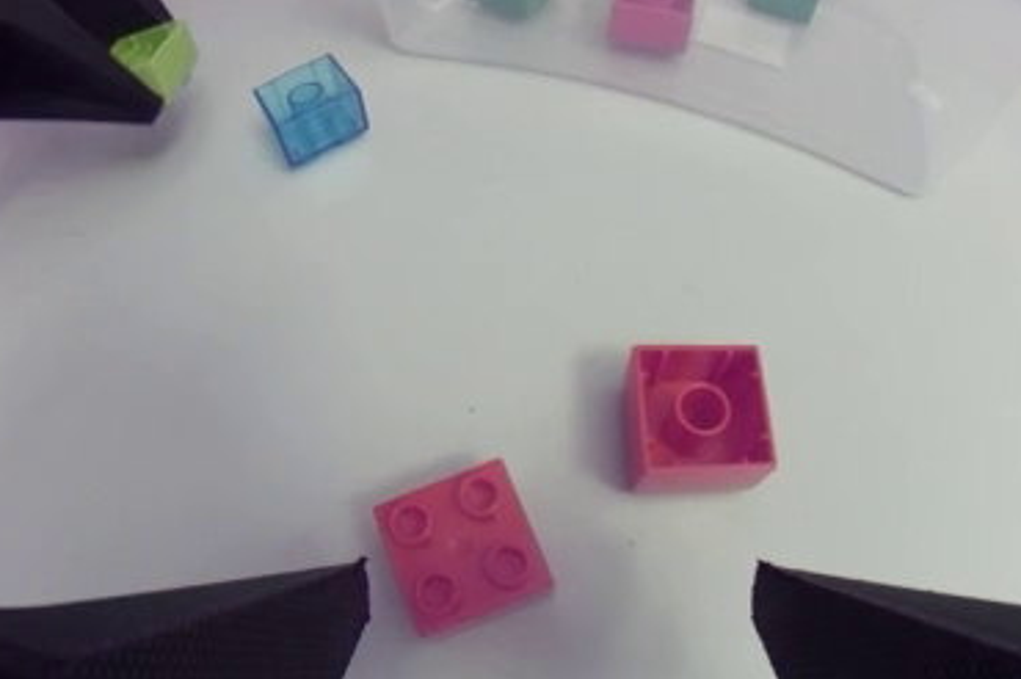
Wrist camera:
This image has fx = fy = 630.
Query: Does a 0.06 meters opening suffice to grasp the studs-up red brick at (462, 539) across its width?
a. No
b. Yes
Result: b.
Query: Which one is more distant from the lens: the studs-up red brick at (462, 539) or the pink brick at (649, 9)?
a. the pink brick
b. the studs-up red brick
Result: a.
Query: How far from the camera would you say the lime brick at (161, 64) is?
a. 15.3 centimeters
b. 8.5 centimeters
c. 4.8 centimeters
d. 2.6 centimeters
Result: a.
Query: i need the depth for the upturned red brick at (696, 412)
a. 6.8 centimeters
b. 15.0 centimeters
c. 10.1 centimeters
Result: b.
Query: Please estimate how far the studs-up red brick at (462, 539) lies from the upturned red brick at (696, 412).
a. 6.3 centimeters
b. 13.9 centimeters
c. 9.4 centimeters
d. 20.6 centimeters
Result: a.
